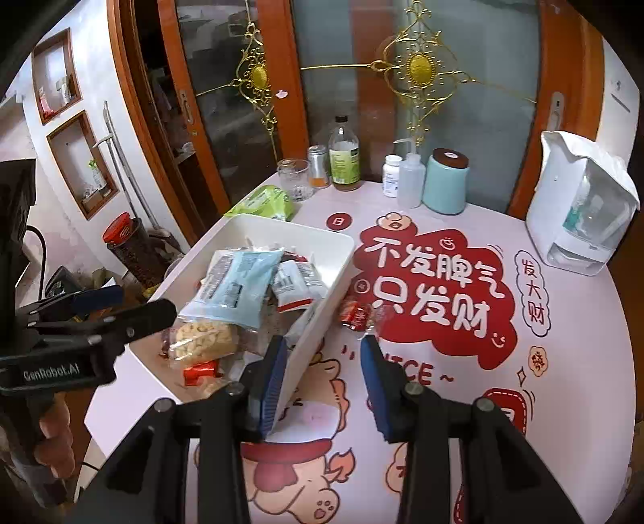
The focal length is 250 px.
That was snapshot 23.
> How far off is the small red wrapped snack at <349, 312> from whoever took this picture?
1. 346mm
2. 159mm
1
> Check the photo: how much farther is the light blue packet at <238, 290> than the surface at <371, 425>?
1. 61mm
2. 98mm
1
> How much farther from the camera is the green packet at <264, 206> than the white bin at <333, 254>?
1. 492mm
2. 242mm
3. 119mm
3
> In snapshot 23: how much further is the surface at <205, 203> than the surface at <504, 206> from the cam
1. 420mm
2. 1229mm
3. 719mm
3
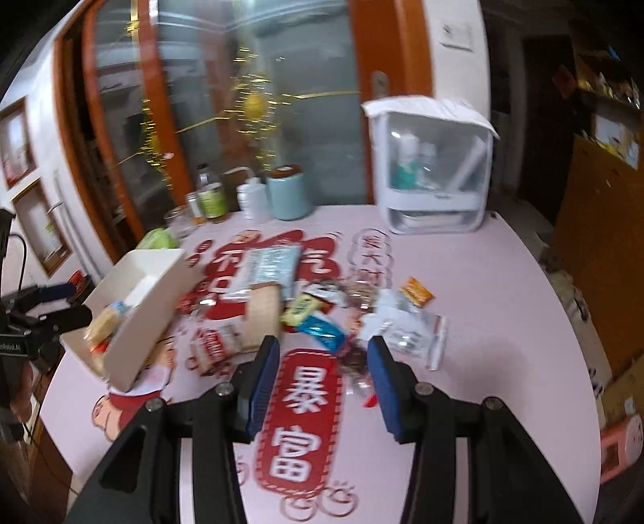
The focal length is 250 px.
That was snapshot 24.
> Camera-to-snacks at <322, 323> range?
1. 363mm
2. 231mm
1
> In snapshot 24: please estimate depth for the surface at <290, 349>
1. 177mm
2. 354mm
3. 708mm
2
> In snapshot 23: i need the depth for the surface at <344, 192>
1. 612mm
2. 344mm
1
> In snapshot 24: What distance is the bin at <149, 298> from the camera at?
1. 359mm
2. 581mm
1
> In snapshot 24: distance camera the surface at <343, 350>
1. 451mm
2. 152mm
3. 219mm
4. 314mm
4
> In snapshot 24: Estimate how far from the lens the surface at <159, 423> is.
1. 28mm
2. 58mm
2
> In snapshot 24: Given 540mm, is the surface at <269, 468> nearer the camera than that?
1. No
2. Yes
2
